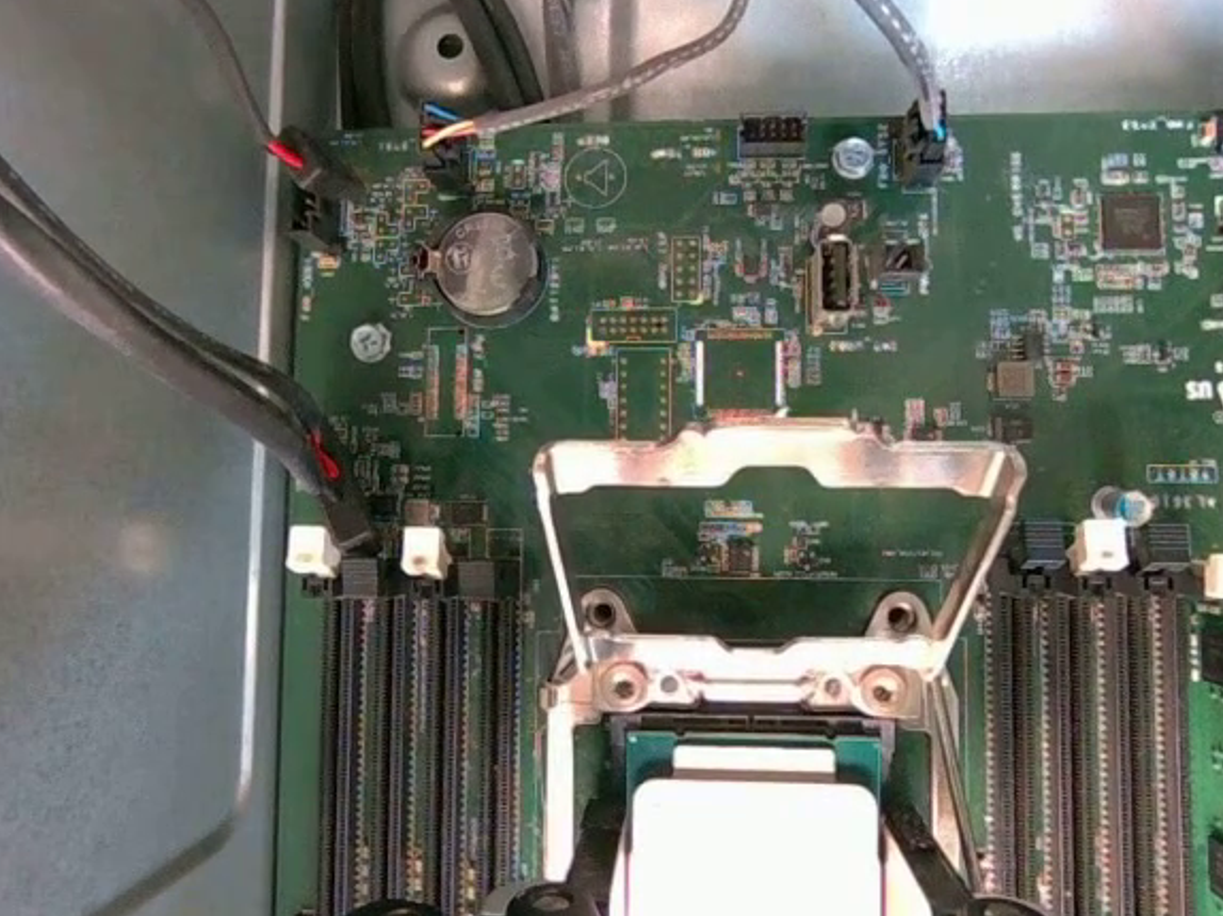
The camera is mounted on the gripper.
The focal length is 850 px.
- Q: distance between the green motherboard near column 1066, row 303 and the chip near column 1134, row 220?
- 0.021 m.
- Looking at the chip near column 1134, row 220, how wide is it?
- 0.011 m.
